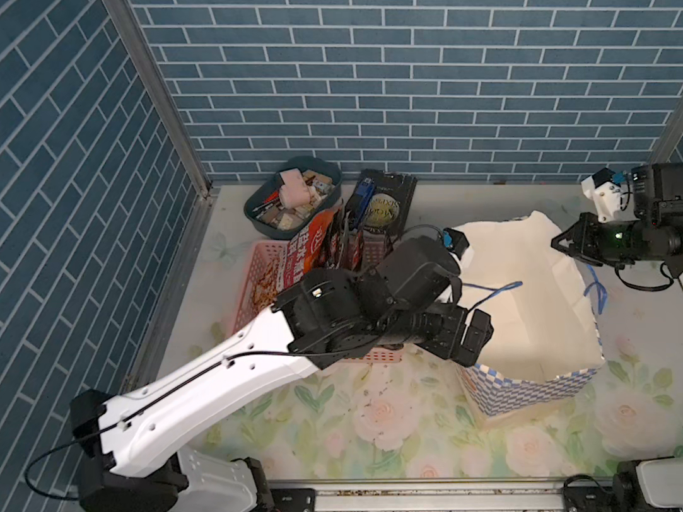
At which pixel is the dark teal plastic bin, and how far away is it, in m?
(269, 209), 1.143 m
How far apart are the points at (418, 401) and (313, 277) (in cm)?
53.0
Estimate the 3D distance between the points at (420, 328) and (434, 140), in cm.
73.9
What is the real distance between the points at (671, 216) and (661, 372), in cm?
48.7
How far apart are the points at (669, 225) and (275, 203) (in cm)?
87.3
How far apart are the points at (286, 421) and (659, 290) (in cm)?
66.2
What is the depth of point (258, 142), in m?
1.177
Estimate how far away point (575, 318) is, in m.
0.726
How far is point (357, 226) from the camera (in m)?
1.119
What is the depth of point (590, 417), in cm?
85.6
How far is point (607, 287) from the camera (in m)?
0.645
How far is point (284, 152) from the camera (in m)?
1.213
